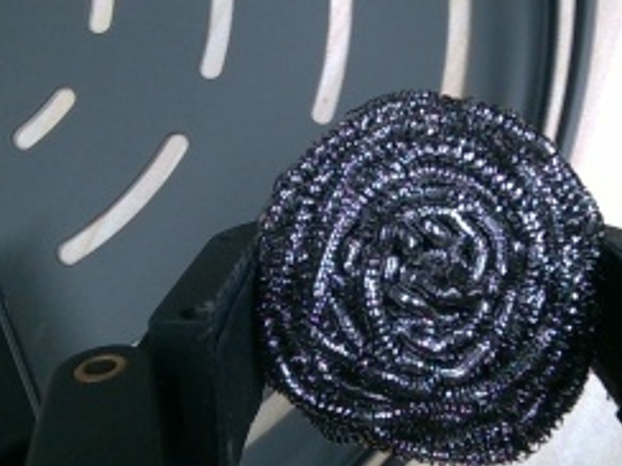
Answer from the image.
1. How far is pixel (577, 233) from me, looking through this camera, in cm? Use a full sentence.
The camera is separated from pixel (577, 233) by 8.3 cm.
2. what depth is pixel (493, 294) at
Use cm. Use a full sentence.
The distance between the lens and pixel (493, 294) is 8.1 cm.
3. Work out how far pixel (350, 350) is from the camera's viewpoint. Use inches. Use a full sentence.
Pixel (350, 350) has a depth from the camera of 3.3 in.
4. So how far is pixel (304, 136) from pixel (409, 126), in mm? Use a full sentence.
Pixel (409, 126) lies at a distance from pixel (304, 136) of about 104 mm.
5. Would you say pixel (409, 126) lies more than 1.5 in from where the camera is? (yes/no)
yes
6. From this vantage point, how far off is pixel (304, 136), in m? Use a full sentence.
In this image, the depth of pixel (304, 136) is roughly 0.186 m.
